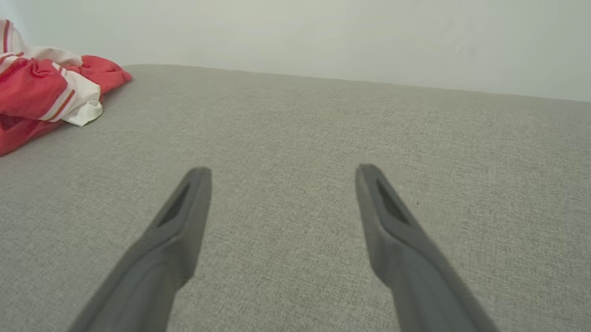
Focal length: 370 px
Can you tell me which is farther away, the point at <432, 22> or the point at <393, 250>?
point at <432, 22>
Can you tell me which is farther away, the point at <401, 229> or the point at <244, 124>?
point at <244, 124>
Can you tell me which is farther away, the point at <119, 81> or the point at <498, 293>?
point at <119, 81>
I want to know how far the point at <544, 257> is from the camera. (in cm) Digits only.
19
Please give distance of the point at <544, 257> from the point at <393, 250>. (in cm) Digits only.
16
